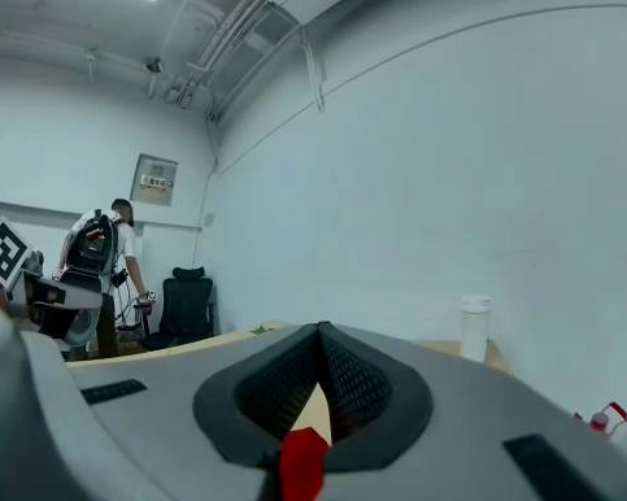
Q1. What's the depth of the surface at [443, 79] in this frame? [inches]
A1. ~23.2 in.

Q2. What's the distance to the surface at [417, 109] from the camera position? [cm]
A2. ~68.9 cm.

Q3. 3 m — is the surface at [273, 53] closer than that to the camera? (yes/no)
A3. Yes.

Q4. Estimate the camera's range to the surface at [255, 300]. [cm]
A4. ~146.8 cm.

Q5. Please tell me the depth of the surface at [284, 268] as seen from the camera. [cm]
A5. ~123.9 cm.

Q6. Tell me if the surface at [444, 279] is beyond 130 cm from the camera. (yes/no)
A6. No.

